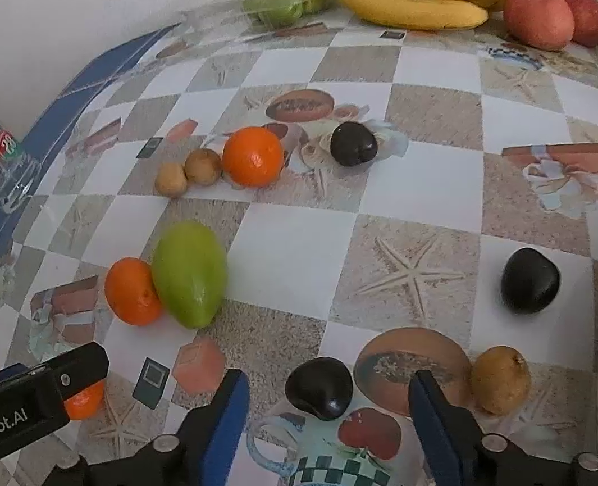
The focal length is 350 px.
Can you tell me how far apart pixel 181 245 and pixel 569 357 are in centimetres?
19.3

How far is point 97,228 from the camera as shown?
0.807ft

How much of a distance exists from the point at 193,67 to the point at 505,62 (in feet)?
1.016

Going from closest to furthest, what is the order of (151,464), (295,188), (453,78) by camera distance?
(151,464)
(295,188)
(453,78)

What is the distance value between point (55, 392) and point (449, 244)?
18.4 cm

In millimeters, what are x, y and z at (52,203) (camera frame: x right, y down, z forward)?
(-262, -52, 298)

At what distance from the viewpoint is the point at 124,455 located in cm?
14.5

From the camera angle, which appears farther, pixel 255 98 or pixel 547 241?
pixel 255 98

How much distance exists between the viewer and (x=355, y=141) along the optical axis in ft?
0.624

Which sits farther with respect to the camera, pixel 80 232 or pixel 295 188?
pixel 80 232

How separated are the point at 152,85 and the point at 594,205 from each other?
0.423 metres

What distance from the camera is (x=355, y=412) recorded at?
13.3 cm

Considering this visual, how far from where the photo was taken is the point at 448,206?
0.173 metres

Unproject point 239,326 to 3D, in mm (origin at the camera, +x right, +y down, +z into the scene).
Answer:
(-31, 42, 169)

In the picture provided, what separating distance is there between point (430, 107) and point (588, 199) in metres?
0.122

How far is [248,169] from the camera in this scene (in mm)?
194

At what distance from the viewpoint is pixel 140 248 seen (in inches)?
8.58

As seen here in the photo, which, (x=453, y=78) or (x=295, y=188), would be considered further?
(x=453, y=78)

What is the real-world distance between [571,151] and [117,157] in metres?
0.372

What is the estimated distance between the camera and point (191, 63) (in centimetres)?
34.1

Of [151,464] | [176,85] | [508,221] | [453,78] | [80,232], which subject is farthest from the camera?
[176,85]

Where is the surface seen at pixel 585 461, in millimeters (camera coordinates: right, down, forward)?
(70, 51, 49)

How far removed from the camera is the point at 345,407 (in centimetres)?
12.4
